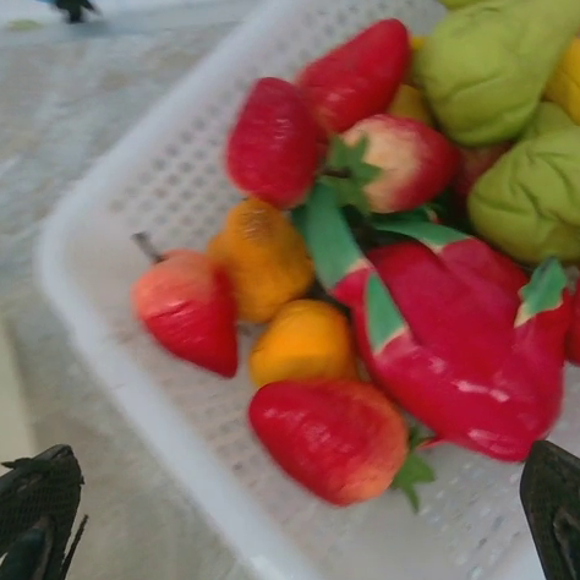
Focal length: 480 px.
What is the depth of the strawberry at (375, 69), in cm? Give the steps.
Physical span ≈ 5.6 cm
Opposite edges: (312, 109), (411, 47)
Span in pixels = sqrt((411 - 312)^2 + (109 - 47)^2) = 117 px
Distance from the camera = focal length * physical span / span in pixels = 480 * 5.6 / 117 = 23.0 cm
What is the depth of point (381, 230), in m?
0.246
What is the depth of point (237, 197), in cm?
30.2
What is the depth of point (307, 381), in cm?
22.1
